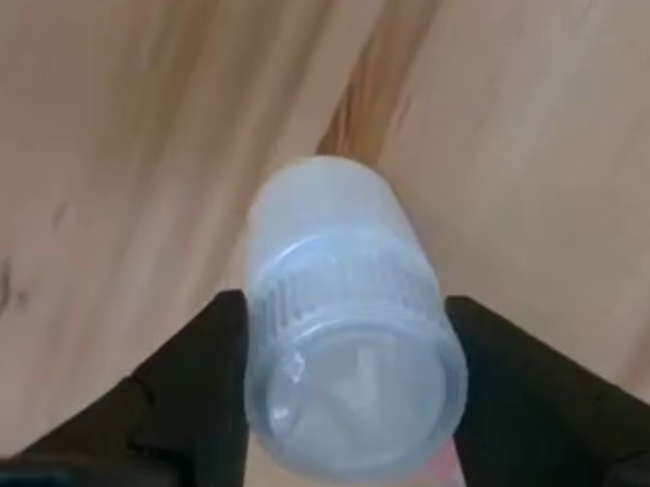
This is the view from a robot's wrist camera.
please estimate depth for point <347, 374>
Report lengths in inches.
Around 3.7 inches.

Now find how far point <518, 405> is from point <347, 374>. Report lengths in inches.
Around 1.0 inches.

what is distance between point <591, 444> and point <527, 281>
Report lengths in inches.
Around 4.3 inches.

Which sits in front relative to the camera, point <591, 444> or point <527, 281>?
Point <591, 444>.

